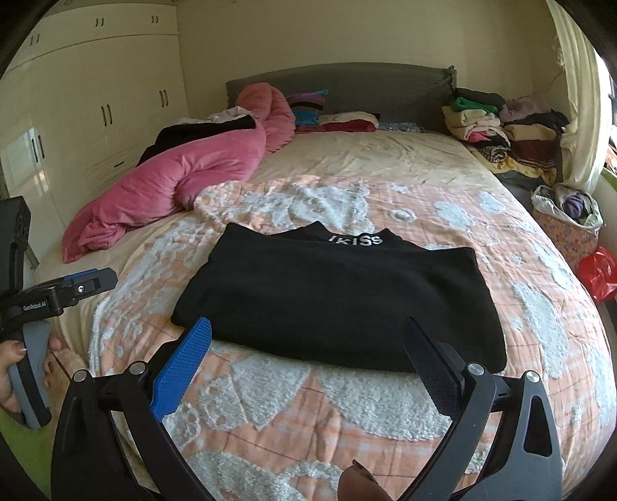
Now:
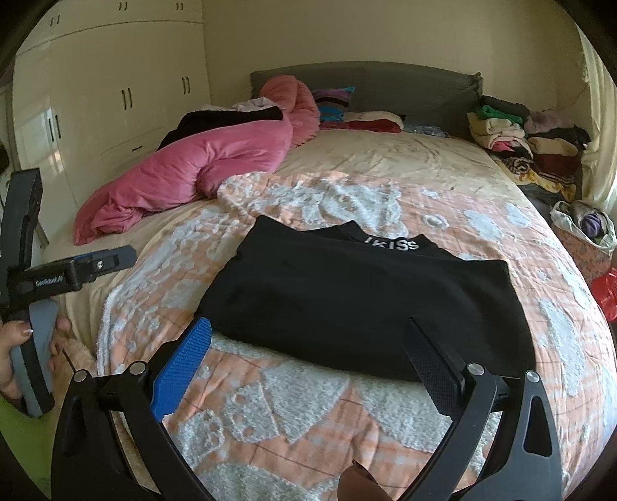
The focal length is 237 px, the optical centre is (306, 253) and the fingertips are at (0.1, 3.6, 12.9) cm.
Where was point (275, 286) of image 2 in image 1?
[241, 287]
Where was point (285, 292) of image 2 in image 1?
[250, 292]
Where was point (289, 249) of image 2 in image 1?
[256, 252]
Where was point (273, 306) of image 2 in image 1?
[239, 305]
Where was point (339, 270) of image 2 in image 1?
[301, 268]
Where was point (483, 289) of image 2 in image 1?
[447, 276]
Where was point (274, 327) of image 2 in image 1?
[240, 323]
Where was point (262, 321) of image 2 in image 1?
[229, 319]
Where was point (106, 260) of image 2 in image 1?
[86, 284]
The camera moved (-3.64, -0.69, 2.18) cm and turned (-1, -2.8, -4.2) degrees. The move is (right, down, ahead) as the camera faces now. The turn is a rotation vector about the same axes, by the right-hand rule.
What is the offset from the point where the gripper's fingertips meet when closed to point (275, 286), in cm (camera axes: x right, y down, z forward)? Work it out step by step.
Same point in image 1: (241, 287)
Lens distortion: too large to triangulate
Estimated depth ≈ 28.2 cm
Right of the camera ≈ -3.7 cm
Down from the camera ≈ 4.1 cm
From the fingertips = (right, down, depth) − fingertips = (-3.7, 4.1, 28.2) − (0.1, 3.6, 12.9) = (-3.8, 0.5, 15.3) cm
Between the fingers? no
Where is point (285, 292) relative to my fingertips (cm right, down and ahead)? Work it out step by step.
Same point in image 1: (250, 292)
Lens distortion: too large to triangulate
Estimated depth ≈ 27.5 cm
Right of the camera ≈ -2.4 cm
Down from the camera ≈ 4.7 cm
From the fingertips = (right, down, depth) − fingertips = (-2.4, 4.7, 27.5) − (0.1, 3.6, 12.9) = (-2.5, 1.1, 14.6) cm
Between the fingers? no
